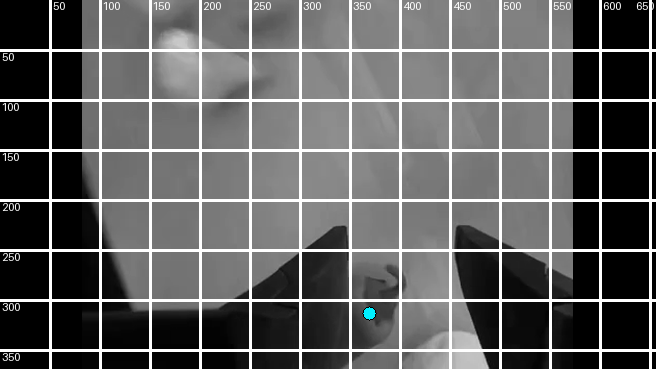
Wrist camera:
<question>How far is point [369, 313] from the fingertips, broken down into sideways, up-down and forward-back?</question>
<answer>Left: 1.4 centimetres, down: 8.1 centimetres, forward: 5.7 centimetres</answer>
